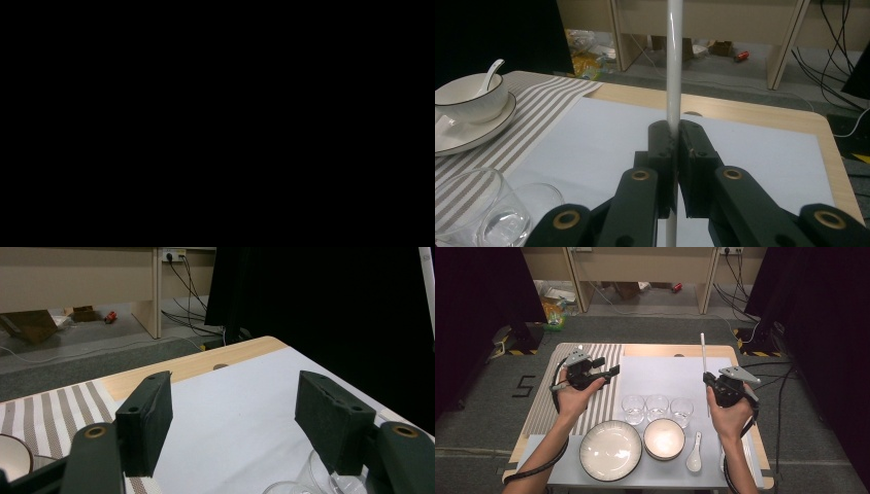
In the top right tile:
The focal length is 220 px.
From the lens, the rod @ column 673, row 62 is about 81 mm away.
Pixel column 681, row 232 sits 265 mm from the camera.
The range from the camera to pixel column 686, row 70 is 1941 mm.
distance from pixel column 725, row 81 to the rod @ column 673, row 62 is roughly 1808 mm
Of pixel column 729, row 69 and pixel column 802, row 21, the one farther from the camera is pixel column 729, row 69.
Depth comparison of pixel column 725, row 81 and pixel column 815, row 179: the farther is pixel column 725, row 81.
